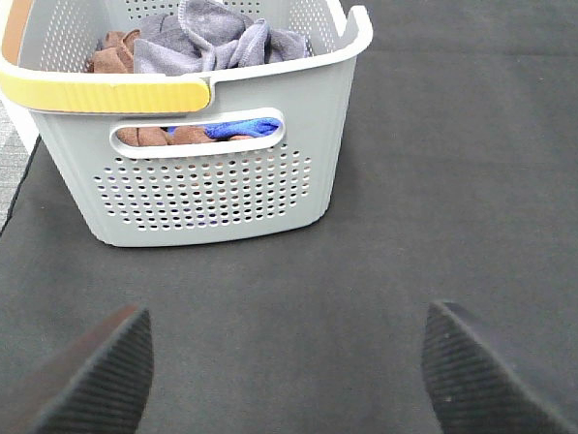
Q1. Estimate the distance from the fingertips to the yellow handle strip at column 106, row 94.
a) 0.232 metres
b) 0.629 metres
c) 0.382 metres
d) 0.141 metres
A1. a) 0.232 metres

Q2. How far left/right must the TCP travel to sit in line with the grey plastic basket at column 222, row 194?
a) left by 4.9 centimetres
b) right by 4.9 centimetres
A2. a) left by 4.9 centimetres

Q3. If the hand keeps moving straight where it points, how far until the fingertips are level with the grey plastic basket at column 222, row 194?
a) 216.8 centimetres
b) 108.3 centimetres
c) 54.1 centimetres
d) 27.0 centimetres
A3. d) 27.0 centimetres

